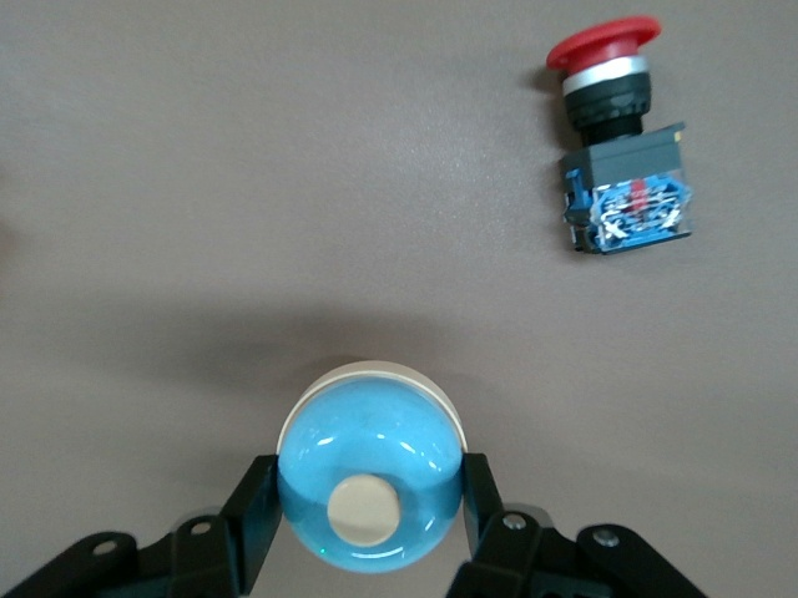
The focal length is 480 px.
Operator: Find the true width of the blue bell. I need it in cm. Answer in a sentence.
Robot: The true width of the blue bell is 5.4 cm.
Operator: Depth-wise, which is further back, the blue bell or the red push button switch? Answer in a sentence.
Robot: Checking the blue bell against the red push button switch, the farther from the camera turns out to be the red push button switch.
Operator: Give me the direct distance from the blue bell at (x=368, y=482) to the red push button switch at (x=612, y=137). I need it in cm. Answer in a sentence.
Robot: In the real scene, the blue bell and the red push button switch are separated by 14.4 cm, point to point.
